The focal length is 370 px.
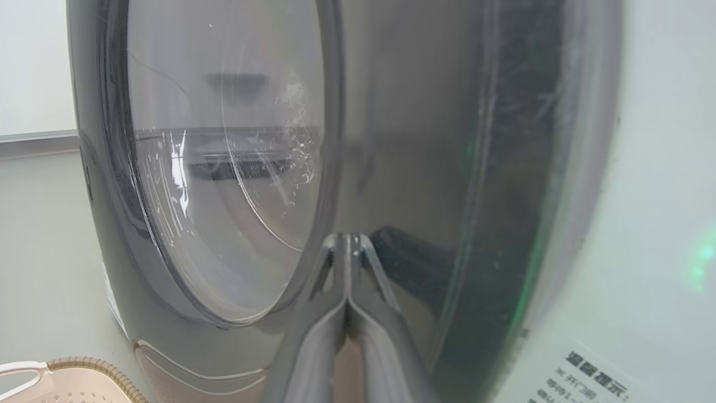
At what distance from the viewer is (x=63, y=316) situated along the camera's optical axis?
0.547 m

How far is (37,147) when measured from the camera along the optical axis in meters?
0.894

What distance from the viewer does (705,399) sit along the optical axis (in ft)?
0.300

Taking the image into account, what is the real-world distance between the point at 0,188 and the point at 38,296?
1.165 ft

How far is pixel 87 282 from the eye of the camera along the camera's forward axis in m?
0.612

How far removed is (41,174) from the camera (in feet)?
2.670

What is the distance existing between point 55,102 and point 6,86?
0.102 meters

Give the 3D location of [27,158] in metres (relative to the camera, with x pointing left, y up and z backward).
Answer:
(0.808, 0.106, -0.844)

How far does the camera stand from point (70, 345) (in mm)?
511

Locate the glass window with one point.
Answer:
[228, 165]

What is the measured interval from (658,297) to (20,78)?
1.183 m

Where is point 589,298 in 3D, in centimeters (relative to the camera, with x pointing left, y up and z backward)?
(-6.2, -2.6, -10.3)

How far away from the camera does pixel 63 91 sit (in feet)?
2.872

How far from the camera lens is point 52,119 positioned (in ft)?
2.883
